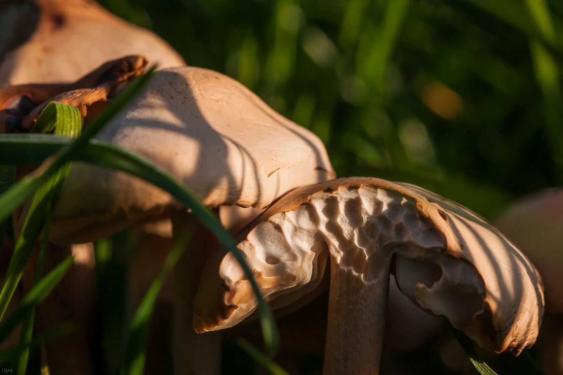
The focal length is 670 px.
Seen from the camera, the textured mushroom cap @ <368, 245> lies at a depth of 9 centimeters.
As far as I can tell, the spot at pixel <187, 298> is 10 centimeters from the camera.
The actual distance between the spot at pixel <180, 78> and the textured mushroom cap @ <368, 245> is close to 3 centimeters.
Along the camera's viewing axis, the spot at pixel <382, 278> is 9 centimeters out.
Looking through the camera, the spot at pixel <180, 78> is about 9 centimeters away.
The camera sees the spot at pixel <398, 228> at a depth of 8 centimeters.
